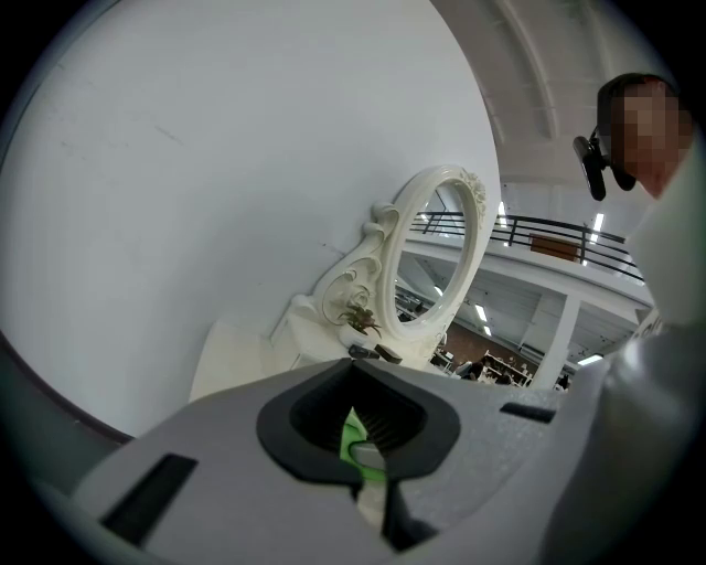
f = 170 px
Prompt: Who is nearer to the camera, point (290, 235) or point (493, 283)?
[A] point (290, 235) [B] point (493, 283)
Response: A

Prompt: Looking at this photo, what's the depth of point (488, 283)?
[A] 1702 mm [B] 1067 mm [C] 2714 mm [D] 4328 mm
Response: C

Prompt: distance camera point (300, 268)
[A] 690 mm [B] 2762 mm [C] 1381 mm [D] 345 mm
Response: D

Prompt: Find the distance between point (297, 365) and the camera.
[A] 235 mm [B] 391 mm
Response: A

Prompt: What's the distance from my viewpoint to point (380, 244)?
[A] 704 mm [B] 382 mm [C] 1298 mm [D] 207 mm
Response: B

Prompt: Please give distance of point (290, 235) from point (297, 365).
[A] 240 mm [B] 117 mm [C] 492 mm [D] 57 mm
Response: A

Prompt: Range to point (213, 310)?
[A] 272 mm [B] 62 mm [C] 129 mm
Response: A

